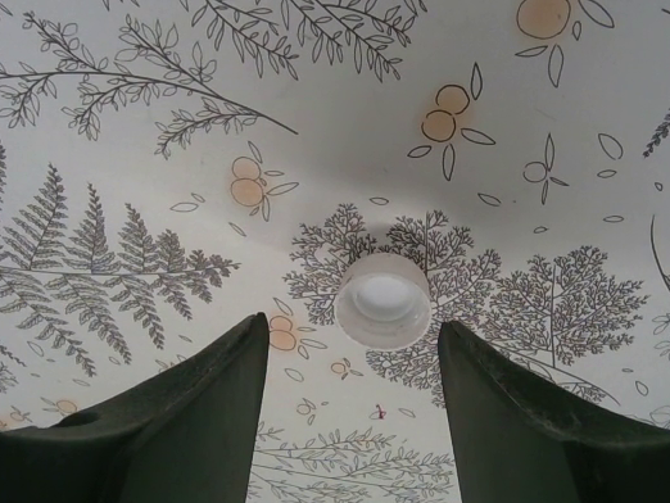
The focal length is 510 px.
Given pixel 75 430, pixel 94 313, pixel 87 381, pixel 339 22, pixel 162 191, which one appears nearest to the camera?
pixel 75 430

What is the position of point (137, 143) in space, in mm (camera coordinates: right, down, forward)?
(-59, -33, 155)

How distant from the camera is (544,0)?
0.400 feet

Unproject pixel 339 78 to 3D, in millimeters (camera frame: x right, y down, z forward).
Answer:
(1, -47, 138)

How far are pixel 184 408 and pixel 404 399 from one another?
0.434 feet

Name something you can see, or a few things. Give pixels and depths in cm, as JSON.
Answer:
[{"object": "fern-and-blossom table", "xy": [139, 110], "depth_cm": 15.0}]

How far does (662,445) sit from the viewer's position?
41 millimetres

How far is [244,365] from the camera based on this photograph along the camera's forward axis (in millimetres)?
117

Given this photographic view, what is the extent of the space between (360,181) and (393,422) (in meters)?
0.107

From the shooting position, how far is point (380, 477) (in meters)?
0.225

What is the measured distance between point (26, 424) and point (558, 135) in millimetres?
251

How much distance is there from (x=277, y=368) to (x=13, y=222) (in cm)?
10.5

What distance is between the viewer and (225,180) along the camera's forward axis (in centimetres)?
15.8

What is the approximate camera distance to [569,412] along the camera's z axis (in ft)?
0.249

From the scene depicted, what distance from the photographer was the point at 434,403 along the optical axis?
0.197 meters

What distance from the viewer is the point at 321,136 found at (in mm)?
147

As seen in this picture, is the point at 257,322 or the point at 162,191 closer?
the point at 257,322

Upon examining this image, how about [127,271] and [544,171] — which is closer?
[544,171]
